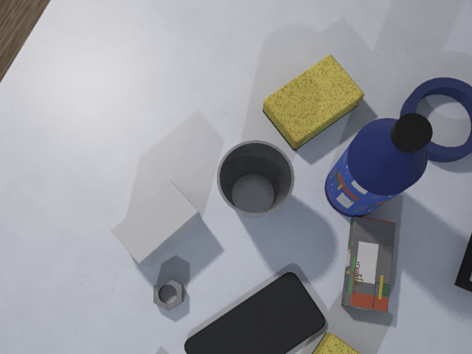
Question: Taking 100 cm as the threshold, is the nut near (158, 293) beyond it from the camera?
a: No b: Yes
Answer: a: No

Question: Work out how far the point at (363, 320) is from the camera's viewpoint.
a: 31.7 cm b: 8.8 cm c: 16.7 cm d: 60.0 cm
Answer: d: 60.0 cm

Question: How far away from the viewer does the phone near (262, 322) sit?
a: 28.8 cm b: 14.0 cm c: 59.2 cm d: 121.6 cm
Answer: c: 59.2 cm

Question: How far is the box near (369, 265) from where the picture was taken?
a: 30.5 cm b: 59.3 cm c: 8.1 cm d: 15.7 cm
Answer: b: 59.3 cm

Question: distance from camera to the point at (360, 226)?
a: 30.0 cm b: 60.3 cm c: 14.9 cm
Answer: b: 60.3 cm

